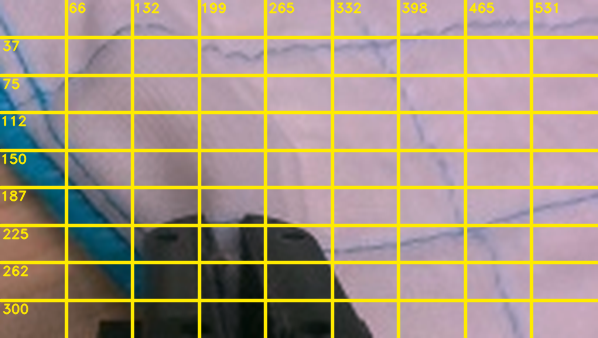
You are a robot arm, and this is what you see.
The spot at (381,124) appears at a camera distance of 159 mm.
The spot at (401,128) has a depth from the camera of 160 mm.
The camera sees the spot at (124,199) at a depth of 109 mm.
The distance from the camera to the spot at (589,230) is 161 mm.
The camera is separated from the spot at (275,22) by 167 mm.
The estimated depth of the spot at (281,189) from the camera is 120 mm.
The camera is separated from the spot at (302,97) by 156 mm.
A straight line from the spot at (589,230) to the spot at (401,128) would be 42 mm long.
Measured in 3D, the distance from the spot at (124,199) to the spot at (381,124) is 67 mm.
